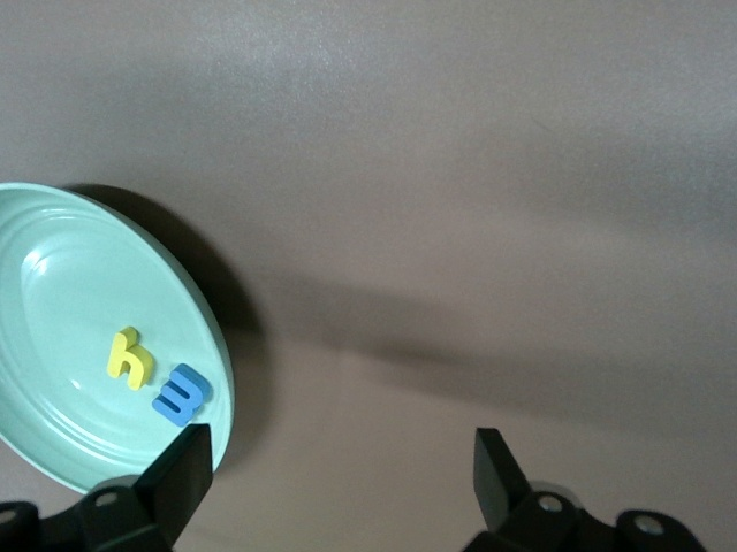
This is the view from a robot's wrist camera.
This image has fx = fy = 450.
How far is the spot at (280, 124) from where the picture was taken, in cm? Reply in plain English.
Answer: It's about 20 centimetres away.
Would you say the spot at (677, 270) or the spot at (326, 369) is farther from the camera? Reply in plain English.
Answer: That would be the spot at (326, 369).
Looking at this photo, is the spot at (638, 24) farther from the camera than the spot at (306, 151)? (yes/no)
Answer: No.
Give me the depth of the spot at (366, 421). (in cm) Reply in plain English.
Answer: Roughly 24 centimetres from the viewpoint.
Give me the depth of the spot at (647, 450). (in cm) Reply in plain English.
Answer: I'd say 21 centimetres.
